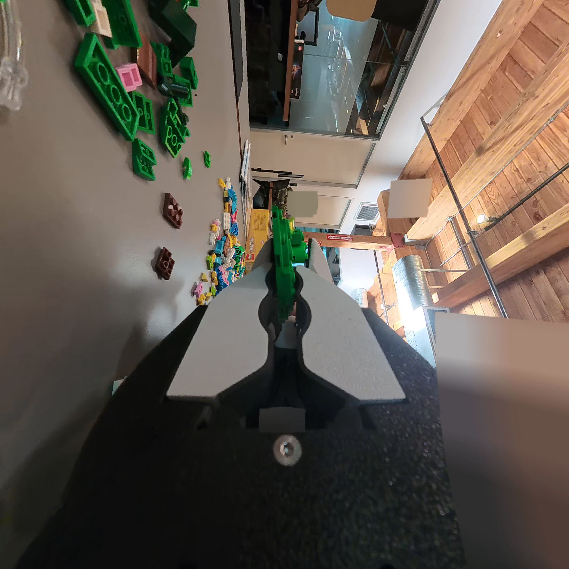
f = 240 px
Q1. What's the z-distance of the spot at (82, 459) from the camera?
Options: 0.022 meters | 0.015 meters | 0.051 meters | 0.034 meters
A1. 0.051 meters

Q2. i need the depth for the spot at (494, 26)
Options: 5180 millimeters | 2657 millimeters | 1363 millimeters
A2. 2657 millimeters

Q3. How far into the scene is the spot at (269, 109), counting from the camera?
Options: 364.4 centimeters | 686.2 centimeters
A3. 364.4 centimeters

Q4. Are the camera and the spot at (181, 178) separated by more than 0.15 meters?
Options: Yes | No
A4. Yes

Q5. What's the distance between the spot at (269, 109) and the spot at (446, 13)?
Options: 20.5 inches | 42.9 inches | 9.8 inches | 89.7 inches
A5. 89.7 inches

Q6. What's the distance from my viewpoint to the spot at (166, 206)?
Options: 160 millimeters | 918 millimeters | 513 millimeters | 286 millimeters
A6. 160 millimeters

